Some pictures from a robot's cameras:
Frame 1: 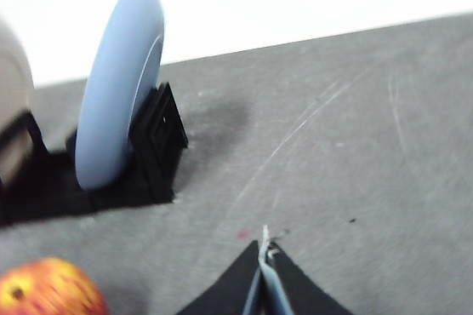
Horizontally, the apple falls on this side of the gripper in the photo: left
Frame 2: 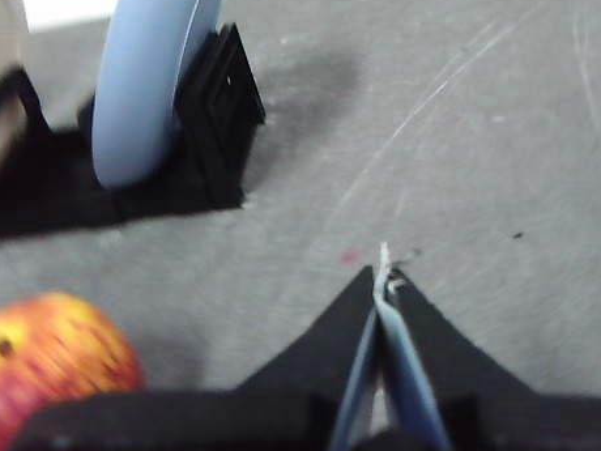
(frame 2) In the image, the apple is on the left.
